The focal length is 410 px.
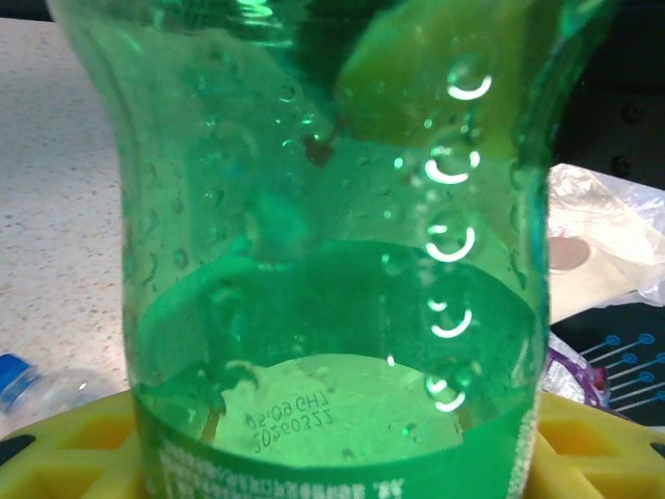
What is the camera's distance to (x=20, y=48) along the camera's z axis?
1.415 feet

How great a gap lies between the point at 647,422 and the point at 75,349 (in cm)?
78.5

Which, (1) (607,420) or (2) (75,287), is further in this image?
(2) (75,287)

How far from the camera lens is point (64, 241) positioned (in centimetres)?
34.0

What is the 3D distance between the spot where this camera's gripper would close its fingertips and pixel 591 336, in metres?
0.704

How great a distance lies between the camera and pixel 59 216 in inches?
13.78

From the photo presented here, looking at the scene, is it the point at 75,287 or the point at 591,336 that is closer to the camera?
the point at 75,287

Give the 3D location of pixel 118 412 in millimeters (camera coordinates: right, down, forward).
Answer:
(-38, 29, 71)

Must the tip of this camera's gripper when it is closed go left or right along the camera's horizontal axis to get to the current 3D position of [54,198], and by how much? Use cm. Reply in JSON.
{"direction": "left", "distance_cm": 24.9}

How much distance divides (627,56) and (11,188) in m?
0.422

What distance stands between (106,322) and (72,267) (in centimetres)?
5.6

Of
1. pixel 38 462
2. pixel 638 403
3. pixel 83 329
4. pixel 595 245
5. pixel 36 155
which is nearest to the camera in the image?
pixel 38 462

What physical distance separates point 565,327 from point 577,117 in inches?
25.74

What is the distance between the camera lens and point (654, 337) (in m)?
0.597

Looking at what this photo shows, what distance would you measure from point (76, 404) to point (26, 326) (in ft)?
0.225

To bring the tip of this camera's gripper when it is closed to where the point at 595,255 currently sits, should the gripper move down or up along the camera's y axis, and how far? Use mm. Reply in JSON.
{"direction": "up", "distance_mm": 31}

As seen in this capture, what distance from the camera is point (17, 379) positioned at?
0.237 m

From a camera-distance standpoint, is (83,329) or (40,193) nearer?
(83,329)

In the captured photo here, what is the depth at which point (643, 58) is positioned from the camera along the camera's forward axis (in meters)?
0.104

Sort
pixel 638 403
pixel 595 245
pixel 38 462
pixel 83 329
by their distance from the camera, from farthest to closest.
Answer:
pixel 638 403, pixel 83 329, pixel 595 245, pixel 38 462

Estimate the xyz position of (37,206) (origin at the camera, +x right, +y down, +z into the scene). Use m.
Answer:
(-0.253, -0.037, 0.344)

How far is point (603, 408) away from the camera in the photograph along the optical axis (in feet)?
1.921

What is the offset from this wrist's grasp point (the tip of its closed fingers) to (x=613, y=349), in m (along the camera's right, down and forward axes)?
(0.443, 0.125, 0.540)

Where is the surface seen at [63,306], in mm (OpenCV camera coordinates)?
(-208, 44, 311)

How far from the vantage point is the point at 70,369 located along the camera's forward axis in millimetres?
290

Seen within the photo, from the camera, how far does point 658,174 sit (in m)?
0.107

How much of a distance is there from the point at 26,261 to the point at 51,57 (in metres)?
0.271
